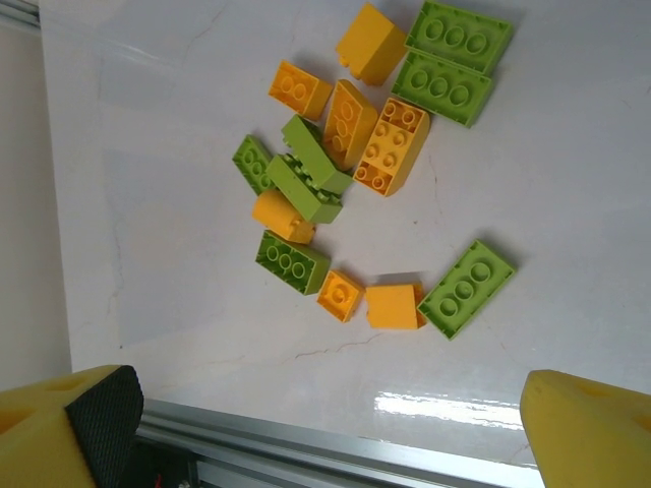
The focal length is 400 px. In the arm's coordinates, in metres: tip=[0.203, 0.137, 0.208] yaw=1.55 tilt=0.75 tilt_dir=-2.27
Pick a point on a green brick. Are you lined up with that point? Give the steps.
Green brick: at (480, 273)
Spot straight below the gripper: (510, 291)
Error right in the picture ≈ -0.017 m
Error up in the picture ≈ 0.011 m
Picture right, in the arm's axes = (cos(yaw), sin(yaw)) = (cos(1.55), sin(1.55)) = (0.021, 1.000)
Picture up, in the arm's axes = (-sin(yaw), cos(yaw)) = (-1.000, 0.021)
Move = error right * picture right + error up * picture up = -0.017 * (0.021, 1.000) + 0.011 * (-1.000, 0.021) = (-0.011, -0.017) m
New position = tip + move = (0.203, 0.137) + (-0.011, -0.017) = (0.192, 0.120) m
Distance to move = sqrt((-0.011)^2 + (-0.017)^2) = 0.02025 m
Lined up (within 0.02 m)? 0.02025 >= 0.02, so no
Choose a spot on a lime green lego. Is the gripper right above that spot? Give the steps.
Lime green lego: at (471, 40)
Spot straight below the gripper: (510, 291)
Error right in the picture ≈ -0.023 m
Error up in the picture ≈ 0.161 m
Picture right, in the arm's axes = (cos(yaw), sin(yaw)) = (cos(1.55), sin(1.55)) = (0.021, 1.000)
Picture up, in the arm's axes = (-sin(yaw), cos(yaw)) = (-1.000, 0.021)
Move = error right * picture right + error up * picture up = -0.023 * (0.021, 1.000) + 0.161 * (-1.000, 0.021) = (-0.161, -0.020) m
New position = tip + move = (0.203, 0.137) + (-0.161, -0.020) = (0.042, 0.117) m
Distance to move = sqrt((-0.161)^2 + (-0.020)^2) = 0.162 m
Lined up (within 0.02 m)? 0.162 >= 0.02, so no
